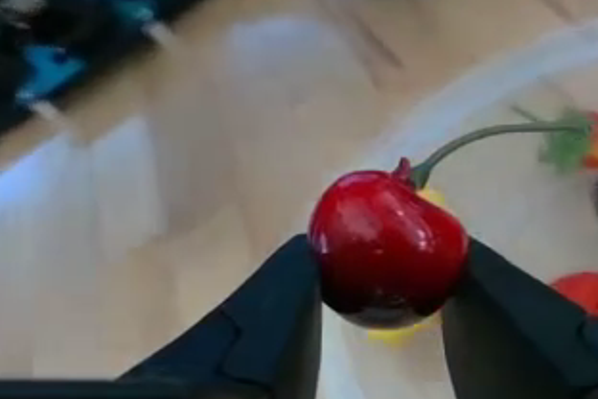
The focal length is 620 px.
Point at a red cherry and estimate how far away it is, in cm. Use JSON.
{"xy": [388, 244], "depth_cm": 8.9}
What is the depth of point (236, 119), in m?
0.376
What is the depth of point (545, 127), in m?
0.253
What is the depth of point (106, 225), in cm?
37.6
